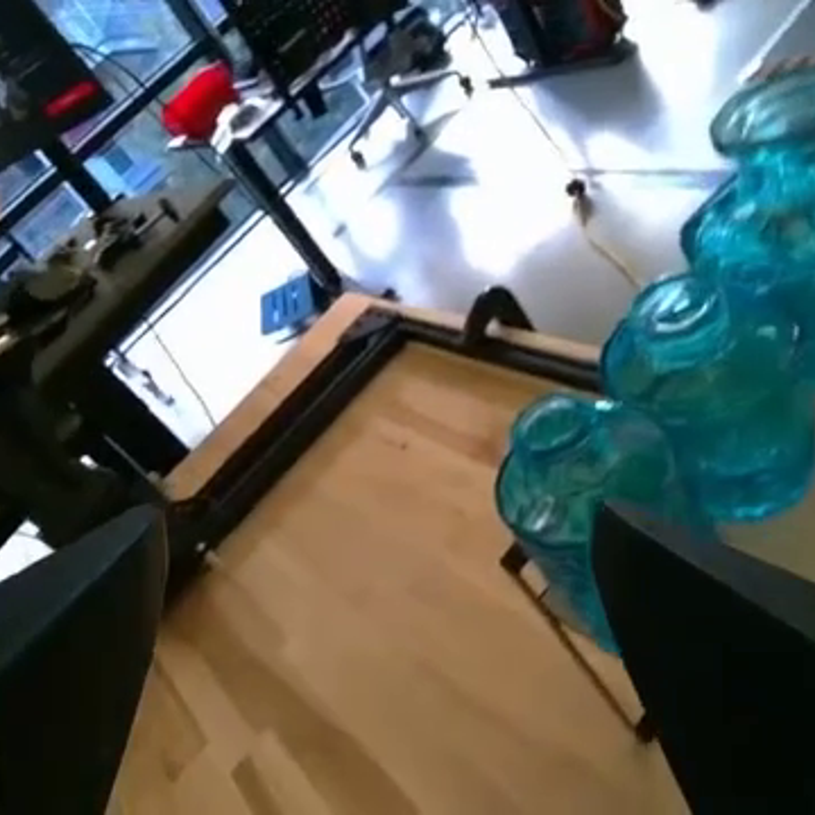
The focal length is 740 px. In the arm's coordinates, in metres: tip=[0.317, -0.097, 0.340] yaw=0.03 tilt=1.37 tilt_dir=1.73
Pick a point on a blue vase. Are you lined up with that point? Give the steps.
Blue vase: pixel (696, 363)
Going straight down, the gripper lands: below the image
Offset right in the image ≈ 0.071 m
Offset up in the image ≈ 0.137 m
Image right, in the arm's axes = (cos(yaw), sin(yaw)) = (cos(0.03), sin(0.03)) = (1.000, 0.030)
Image up, in the arm's axes = (-sin(yaw), cos(yaw)) = (-0.030, 1.000)
Move = offset right * image right + offset up * image up = 0.071 * (1.000, 0.030) + 0.137 * (-0.030, 1.000) = (0.067, 0.139) m
New position = tip + move = (0.317, -0.097) + (0.067, 0.139) = (0.384, 0.042) m
Distance to move = sqrt(0.067^2 + 0.139^2) = 0.154 m
Lined up (within 0.02 m)? 0.154 >= 0.02, so no
